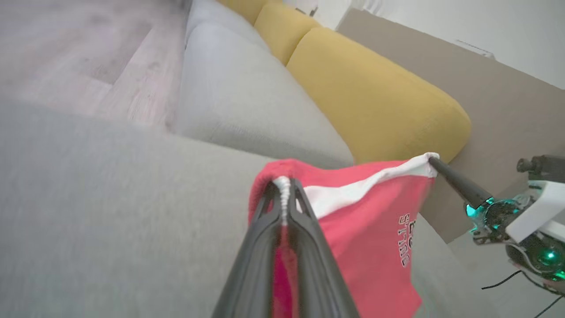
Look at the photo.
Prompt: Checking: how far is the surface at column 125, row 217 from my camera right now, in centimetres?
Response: Close to 18.7 centimetres.

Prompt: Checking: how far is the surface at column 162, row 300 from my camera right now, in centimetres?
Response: Close to 15.7 centimetres.

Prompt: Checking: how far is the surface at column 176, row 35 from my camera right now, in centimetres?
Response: Close to 183.0 centimetres.

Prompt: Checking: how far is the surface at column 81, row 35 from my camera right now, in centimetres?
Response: Close to 107.0 centimetres.

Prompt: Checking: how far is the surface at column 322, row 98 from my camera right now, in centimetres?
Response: Close to 109.7 centimetres.

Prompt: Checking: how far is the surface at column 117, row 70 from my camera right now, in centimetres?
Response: Close to 102.0 centimetres.

